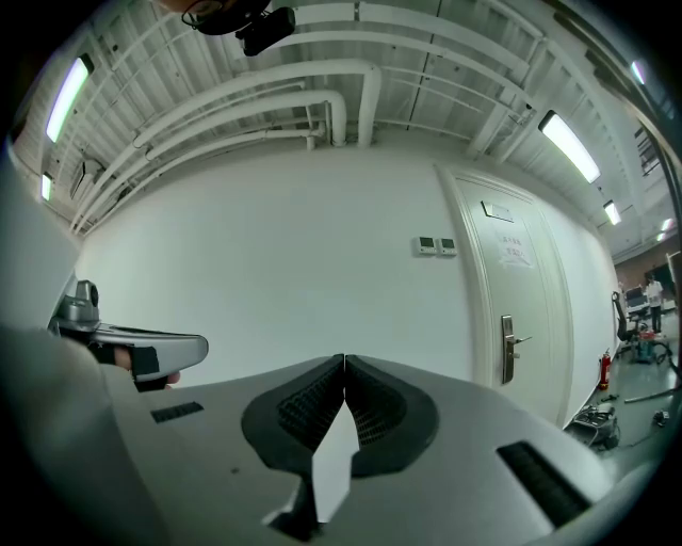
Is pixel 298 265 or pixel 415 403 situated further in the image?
pixel 298 265

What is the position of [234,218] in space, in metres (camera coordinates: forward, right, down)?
(0.742, -0.582, -0.300)

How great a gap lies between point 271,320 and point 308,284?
0.21m

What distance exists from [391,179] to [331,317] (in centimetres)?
81.4

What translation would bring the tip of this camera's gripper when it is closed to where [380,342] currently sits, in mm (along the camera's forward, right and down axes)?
(477, 150, 211)

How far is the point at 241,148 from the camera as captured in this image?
36.85 inches

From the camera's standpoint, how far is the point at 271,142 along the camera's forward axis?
0.94m

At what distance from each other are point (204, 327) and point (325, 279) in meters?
0.61

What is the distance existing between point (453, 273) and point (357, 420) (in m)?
0.79

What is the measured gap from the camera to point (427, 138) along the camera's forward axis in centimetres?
103.3

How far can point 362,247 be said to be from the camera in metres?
0.70

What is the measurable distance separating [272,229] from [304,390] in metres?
0.78

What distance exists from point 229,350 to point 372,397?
74.4 centimetres

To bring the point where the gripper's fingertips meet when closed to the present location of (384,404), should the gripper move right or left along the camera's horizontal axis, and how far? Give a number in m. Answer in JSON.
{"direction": "right", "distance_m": 0.026}

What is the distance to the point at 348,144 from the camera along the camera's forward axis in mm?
933

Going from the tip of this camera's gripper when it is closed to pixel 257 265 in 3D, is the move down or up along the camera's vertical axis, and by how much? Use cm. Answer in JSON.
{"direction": "up", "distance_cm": 9.3}

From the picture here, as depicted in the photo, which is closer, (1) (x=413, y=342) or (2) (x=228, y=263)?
(1) (x=413, y=342)

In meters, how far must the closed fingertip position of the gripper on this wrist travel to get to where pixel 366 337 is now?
0.53

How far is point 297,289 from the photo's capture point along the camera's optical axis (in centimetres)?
63.8

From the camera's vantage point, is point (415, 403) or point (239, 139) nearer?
point (415, 403)

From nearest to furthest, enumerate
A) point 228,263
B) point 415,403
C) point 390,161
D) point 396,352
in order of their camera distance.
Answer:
point 415,403 → point 396,352 → point 228,263 → point 390,161

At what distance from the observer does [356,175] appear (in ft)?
2.74

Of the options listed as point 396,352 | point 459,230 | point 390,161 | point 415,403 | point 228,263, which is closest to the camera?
point 415,403

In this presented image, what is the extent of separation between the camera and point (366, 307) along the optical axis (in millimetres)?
621

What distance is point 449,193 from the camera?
816mm

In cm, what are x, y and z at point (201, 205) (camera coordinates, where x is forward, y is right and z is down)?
(77.7, -89.5, -43.4)

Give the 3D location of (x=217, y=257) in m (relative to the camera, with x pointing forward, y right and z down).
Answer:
(0.677, -0.622, -0.082)
